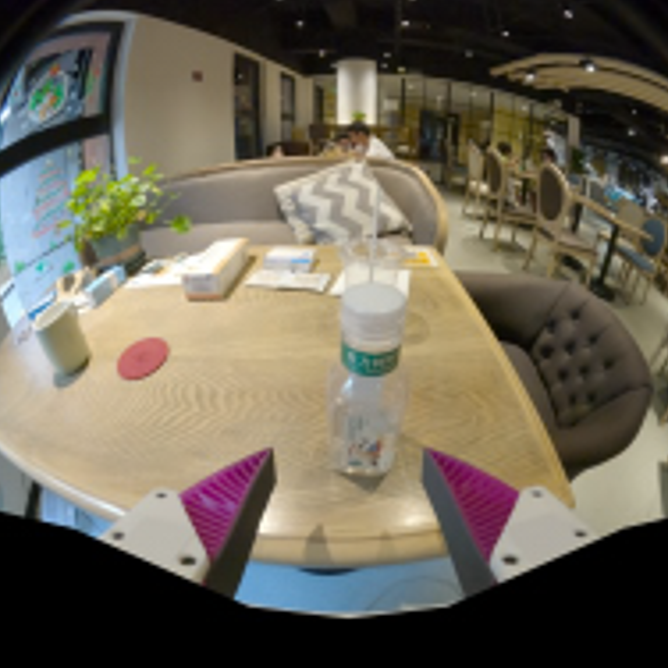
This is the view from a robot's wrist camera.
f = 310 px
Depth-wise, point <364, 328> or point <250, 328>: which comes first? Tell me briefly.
Comparing point <364, 328> and point <250, 328>, the smaller distance from the camera belongs to point <364, 328>.
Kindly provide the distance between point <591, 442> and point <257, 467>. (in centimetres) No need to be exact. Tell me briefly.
Point <591, 442> and point <257, 467> sit about 50 cm from each other.
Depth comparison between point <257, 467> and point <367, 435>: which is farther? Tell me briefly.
Comparing point <367, 435> and point <257, 467>, the more distant object is point <367, 435>.
